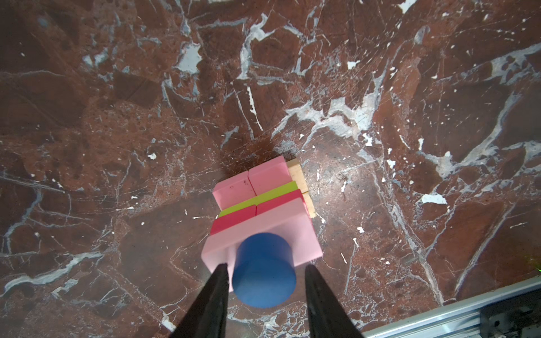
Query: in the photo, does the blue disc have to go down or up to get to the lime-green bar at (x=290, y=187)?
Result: up
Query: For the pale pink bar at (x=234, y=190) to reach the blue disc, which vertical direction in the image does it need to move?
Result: down
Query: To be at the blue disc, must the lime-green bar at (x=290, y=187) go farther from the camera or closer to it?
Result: closer
